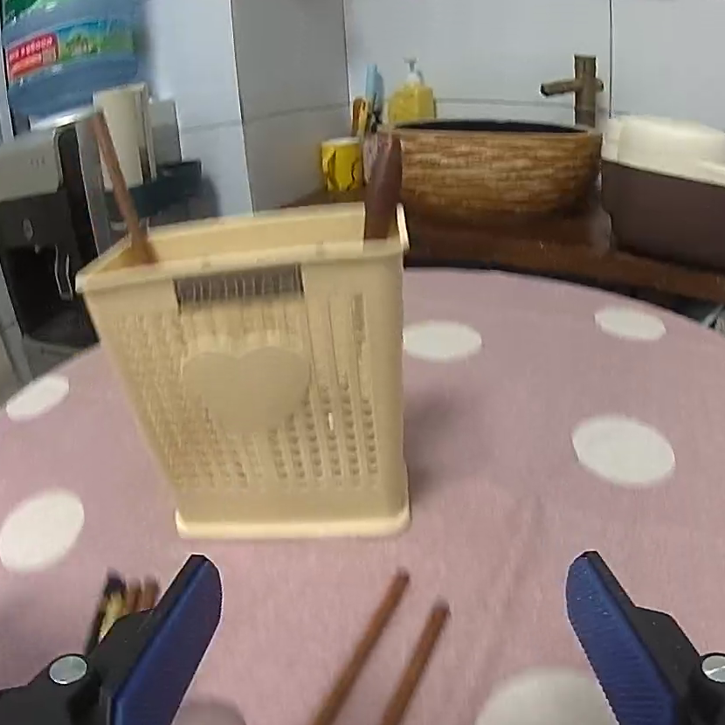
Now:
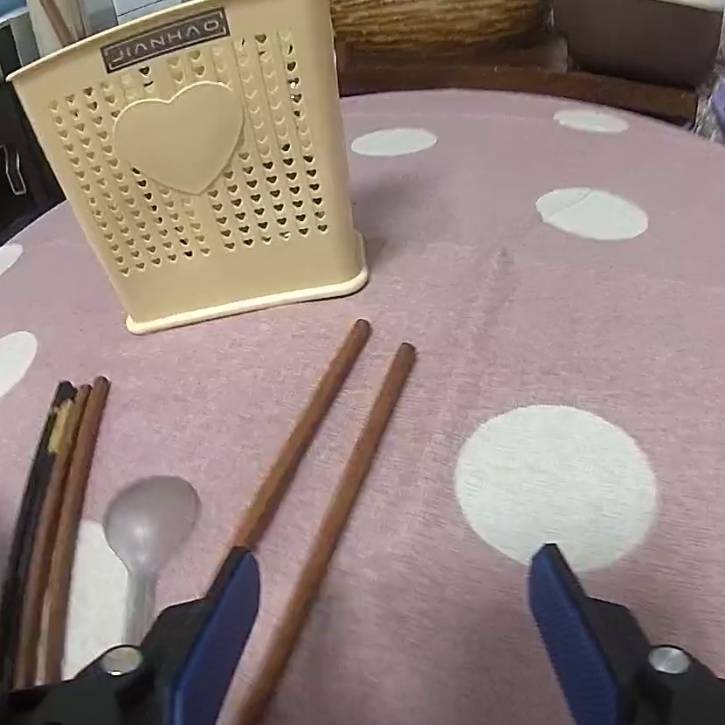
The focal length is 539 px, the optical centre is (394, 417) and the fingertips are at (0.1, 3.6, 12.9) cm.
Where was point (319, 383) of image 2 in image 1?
[360, 633]
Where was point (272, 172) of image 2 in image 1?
[330, 419]
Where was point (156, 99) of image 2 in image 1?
[227, 349]
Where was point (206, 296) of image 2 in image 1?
[257, 515]
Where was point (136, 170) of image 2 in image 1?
[199, 398]
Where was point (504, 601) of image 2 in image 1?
out of view
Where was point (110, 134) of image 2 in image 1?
[176, 362]
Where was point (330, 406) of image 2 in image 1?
[369, 657]
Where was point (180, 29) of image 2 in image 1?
[255, 278]
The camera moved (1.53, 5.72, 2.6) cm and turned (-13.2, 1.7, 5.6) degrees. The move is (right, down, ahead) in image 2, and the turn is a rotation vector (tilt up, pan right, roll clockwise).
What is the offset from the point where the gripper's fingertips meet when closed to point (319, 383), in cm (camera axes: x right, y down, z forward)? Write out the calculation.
In image 1: (360, 633)
Lens distortion: too large to triangulate
Depth by eye ≈ 21.6 cm
Right of the camera = (x − centre x) × depth ÷ focal length = (319 − 394) × 21.6 ÷ 539 = -3.0 cm
Down from the camera = (y − centre y) × depth ÷ focal length = (383 − 417) × 21.6 ÷ 539 = -1.4 cm
Offset = (right, down, depth) − fingertips = (-3.0, -1.4, 21.6) − (0.1, 3.6, 12.9) = (-3.1, -5.0, 8.7) cm
Would the fingertips close on that exact spot? no
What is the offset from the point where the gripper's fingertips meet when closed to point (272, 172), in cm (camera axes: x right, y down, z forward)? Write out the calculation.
In image 1: (330, 419)
Lens distortion: too large to triangulate
Depth by eye ≈ 21.0 cm
Right of the camera ≈ -5.2 cm
Down from the camera ≈ -10.5 cm
Offset = (right, down, depth) − fingertips = (-5.2, -10.5, 21.0) − (0.1, 3.6, 12.9) = (-5.3, -14.1, 8.1) cm
Would the fingertips close on that exact spot? no
